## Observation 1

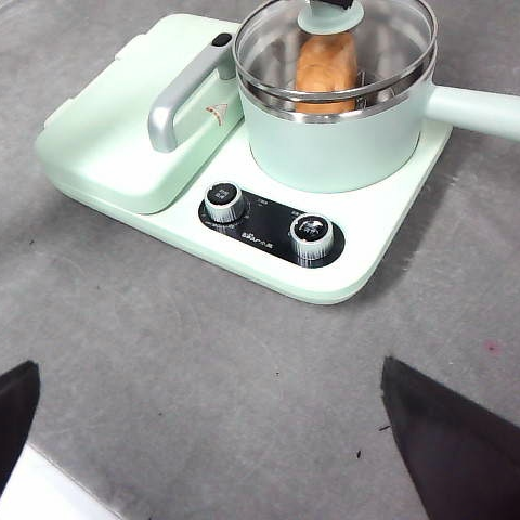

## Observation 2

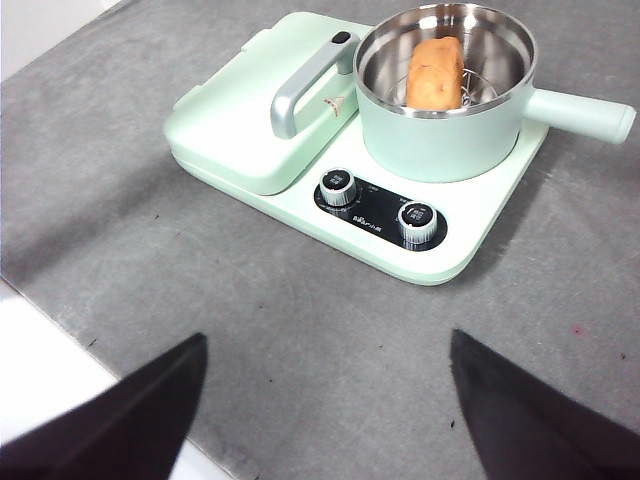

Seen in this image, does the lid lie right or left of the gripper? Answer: left
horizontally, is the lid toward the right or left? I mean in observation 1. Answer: right
